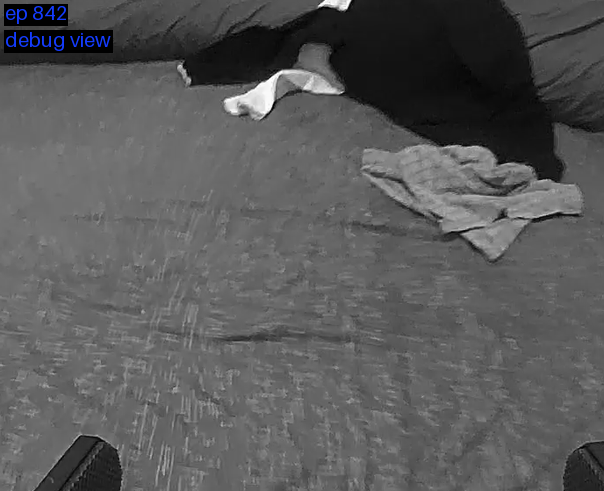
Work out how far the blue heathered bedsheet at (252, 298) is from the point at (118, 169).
27.0 cm
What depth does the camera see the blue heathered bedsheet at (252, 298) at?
49.6 cm
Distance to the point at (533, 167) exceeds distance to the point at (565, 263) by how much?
14.8 cm
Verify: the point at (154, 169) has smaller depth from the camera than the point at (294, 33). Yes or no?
yes
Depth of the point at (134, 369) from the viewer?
41.4 cm
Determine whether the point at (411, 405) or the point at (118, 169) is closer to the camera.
the point at (411, 405)
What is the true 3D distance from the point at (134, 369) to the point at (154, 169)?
30.3 cm
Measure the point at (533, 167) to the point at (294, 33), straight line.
43.0 cm
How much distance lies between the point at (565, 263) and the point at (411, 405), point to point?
32.0 cm
